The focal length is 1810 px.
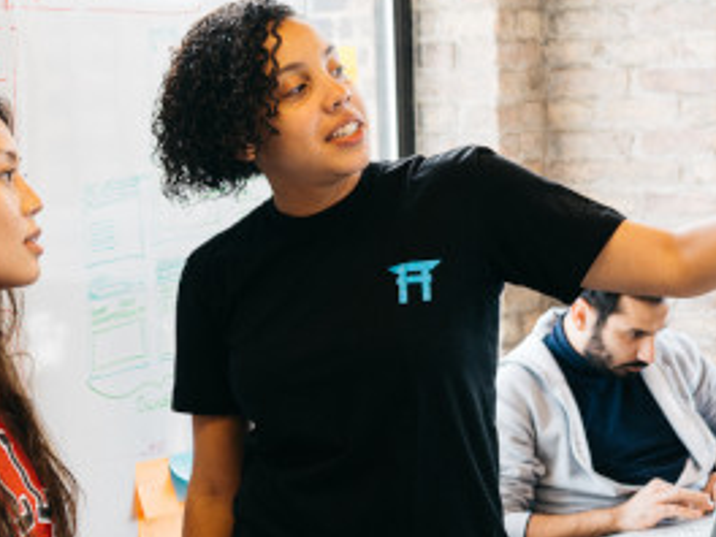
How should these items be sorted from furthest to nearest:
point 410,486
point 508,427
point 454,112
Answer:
1. point 454,112
2. point 508,427
3. point 410,486

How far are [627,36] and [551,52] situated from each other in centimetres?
19

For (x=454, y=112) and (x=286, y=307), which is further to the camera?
(x=454, y=112)

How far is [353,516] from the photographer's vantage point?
1835mm

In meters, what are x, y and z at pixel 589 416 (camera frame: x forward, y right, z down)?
(3.29, 0.41, 0.27)

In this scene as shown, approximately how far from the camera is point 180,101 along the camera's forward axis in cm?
203

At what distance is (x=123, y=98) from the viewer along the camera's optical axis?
270cm

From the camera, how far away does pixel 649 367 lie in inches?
128

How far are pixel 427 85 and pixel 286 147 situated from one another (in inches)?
91.4

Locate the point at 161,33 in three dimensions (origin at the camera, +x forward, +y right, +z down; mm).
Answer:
(2780, -302, -360)

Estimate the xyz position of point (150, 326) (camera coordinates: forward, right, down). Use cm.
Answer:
(274, -32, 9)

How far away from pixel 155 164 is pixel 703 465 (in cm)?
118

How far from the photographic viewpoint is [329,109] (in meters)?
1.91

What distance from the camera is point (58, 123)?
8.44ft

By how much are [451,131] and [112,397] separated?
5.59ft

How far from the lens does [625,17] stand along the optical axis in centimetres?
421

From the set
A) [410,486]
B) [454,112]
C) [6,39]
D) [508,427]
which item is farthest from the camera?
[454,112]

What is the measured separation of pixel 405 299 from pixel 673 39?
97.3 inches

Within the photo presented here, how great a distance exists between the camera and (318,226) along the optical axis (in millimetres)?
1913

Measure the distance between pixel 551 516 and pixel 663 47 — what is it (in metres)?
1.42

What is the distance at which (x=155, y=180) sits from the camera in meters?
2.76

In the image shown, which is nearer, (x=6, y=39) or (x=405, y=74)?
(x=6, y=39)

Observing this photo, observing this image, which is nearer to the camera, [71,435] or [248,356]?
[248,356]
